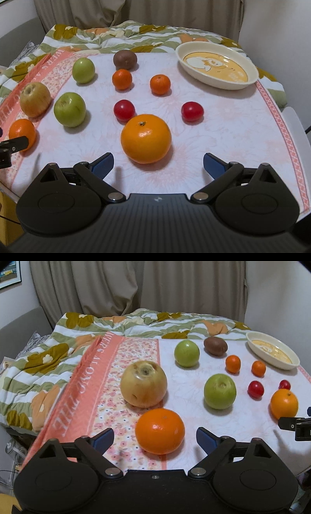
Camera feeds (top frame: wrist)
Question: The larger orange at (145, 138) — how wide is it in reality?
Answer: That'd be about 56 millimeters.

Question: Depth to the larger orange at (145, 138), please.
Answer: Roughly 147 millimeters.

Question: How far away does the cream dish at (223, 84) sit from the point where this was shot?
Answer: Estimated at 234 millimeters.

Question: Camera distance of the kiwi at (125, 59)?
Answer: The camera is 281 millimeters from the kiwi at (125, 59).

